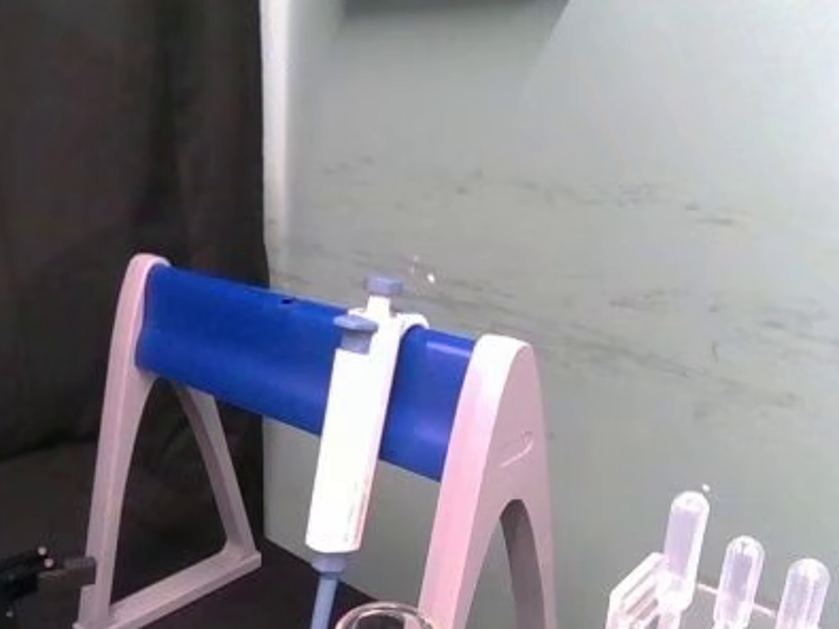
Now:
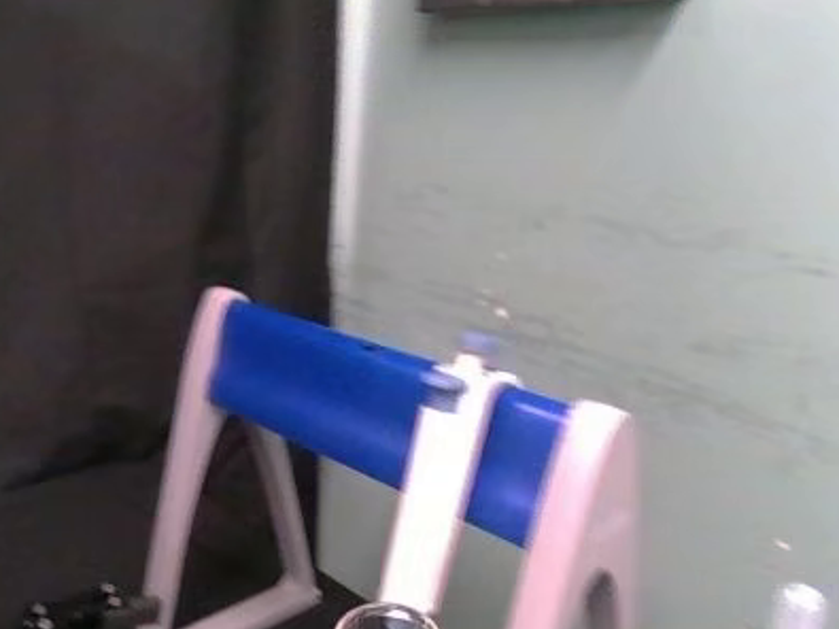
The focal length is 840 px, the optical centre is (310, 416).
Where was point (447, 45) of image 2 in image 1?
[363, 16]
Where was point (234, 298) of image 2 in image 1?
[159, 263]
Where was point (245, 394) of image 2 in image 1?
[172, 355]
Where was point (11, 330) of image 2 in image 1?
out of view
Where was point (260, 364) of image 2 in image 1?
[184, 326]
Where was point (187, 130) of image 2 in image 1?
[112, 109]
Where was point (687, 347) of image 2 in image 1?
[607, 302]
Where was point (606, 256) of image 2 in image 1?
[527, 218]
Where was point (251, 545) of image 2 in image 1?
[196, 519]
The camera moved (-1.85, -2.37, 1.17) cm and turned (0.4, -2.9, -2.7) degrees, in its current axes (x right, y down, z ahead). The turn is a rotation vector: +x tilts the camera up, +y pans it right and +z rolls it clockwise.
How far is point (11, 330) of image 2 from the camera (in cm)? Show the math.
Same point in image 1: out of view, so can't triangulate
Depth ≈ 81.1 cm
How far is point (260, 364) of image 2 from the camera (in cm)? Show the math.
Same point in image 1: (184, 326)
Lens distortion: small
With the camera's turn undone = (184, 326) rotated by (-0.4, 2.9, 2.7) degrees = (231, 328)
Disparity in y = 328 - 364 = -36 px
Pixels from centre = 328 - 416 = -88 px
Depth = (focal length · move down - pixels from centre · move ahead) / disparity = (840 · (-2.37) - (-88) · 1.17) / (-36) = (-1990.8 - (-102.96)) / (-36) = -1887.84 / (-36) = 52.4 cm
